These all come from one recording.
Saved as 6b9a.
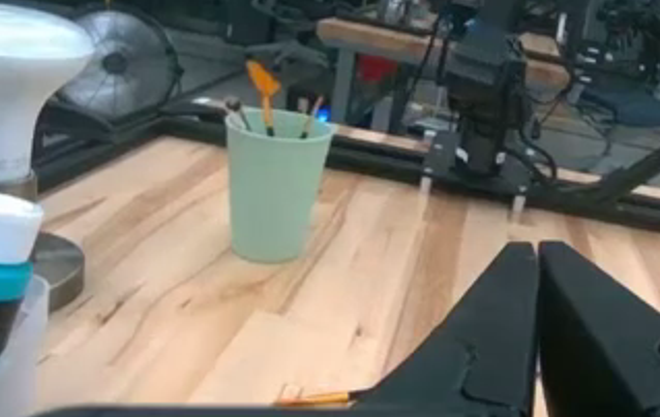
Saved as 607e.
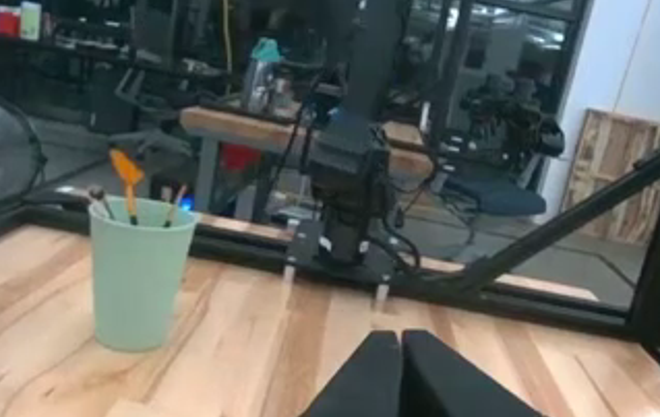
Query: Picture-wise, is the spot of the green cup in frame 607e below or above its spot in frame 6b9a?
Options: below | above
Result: below
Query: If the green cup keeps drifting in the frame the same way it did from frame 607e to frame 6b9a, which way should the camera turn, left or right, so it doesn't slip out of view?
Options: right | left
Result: right
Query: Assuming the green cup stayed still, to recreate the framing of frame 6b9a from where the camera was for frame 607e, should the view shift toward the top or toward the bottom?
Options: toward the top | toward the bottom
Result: toward the bottom
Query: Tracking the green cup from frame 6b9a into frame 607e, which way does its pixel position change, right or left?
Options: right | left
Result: left
